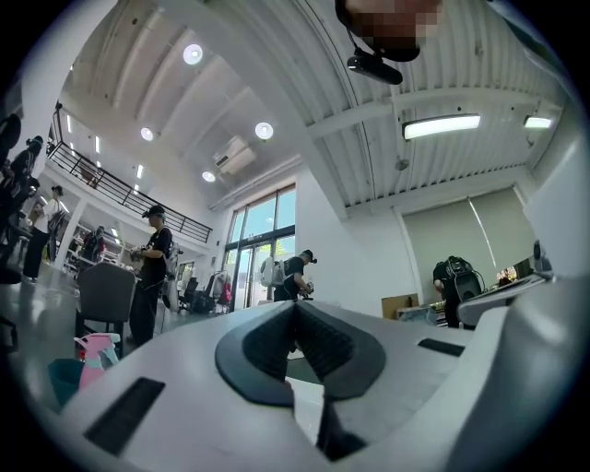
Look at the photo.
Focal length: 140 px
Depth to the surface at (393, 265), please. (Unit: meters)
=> Approx. 2.13 m.
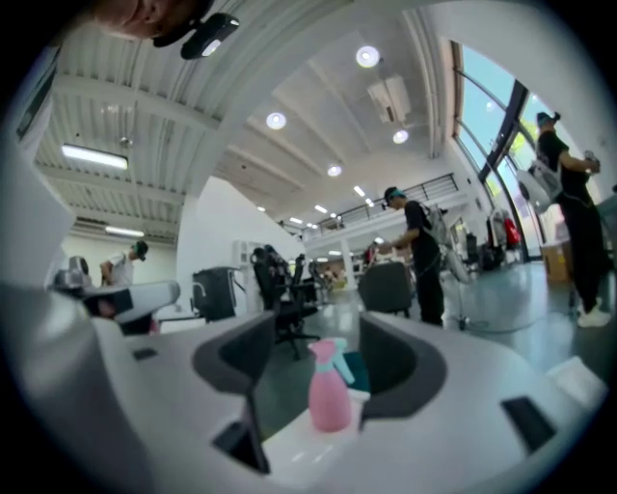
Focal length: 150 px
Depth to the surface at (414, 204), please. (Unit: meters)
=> Approx. 1.17 m.
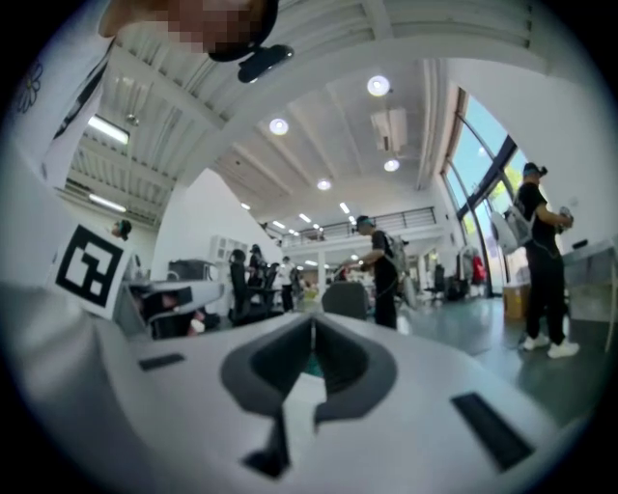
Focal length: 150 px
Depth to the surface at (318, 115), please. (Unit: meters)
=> Approx. 4.12 m.
